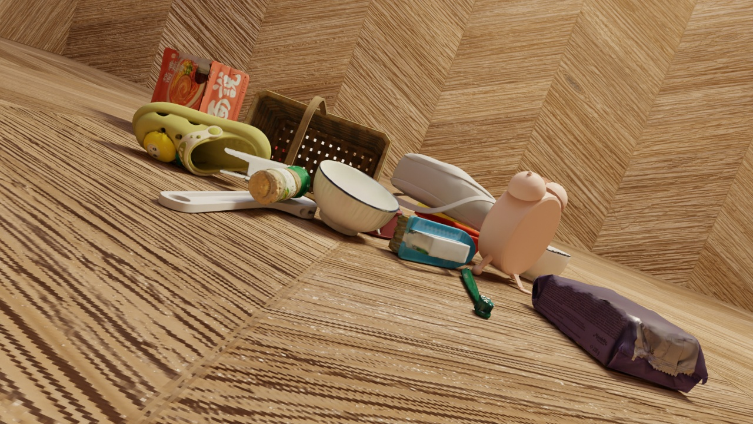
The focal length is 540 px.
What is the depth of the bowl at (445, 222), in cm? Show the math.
Edge pixels: (416, 212), (477, 251)
Real size across the view ≈ 11.7 cm
Size in the image = √((477 − 416)² + (251 − 212)²) = 72 px
Distance = focal length × real size / size in the image = 540 × 11.7 / 72 = 87.8 cm
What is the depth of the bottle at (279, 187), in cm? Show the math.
Edge pixels: (248, 190), (310, 177)
Real size across the view ≈ 7.5 cm
Size in the image = √((310 − 248)² + (190 − 177)²) = 63 px
Distance = focal length × real size / size in the image = 540 × 7.5 / 63 = 64.3 cm
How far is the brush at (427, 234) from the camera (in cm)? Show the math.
Edge pixels: (395, 230), (475, 254)
Real size across the view ≈ 10.9 cm
Size in the image = √((475 − 395)² + (254 − 230)²) = 84 px
Distance = focal length × real size / size in the image = 540 × 10.9 / 84 = 70.1 cm
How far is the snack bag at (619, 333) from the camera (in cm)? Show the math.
Edge pixels: (532, 290), (707, 378)
Real size across the view ≈ 21.4 cm
Size in the image = √((707 − 532)² + (378 − 290)²) = 196 px
Distance = focal length × real size / size in the image = 540 × 21.4 / 196 = 59.0 cm
